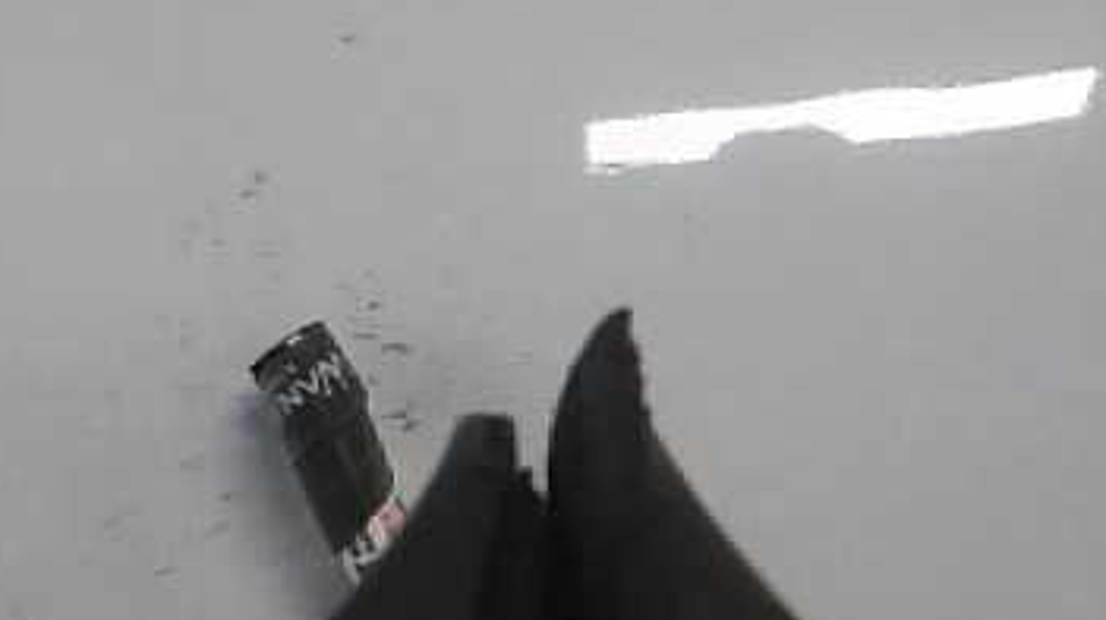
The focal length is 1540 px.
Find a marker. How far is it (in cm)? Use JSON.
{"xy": [310, 379], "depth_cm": 33.5}
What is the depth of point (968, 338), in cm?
36.8
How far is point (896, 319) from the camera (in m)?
0.368
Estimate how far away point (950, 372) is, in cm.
36.8
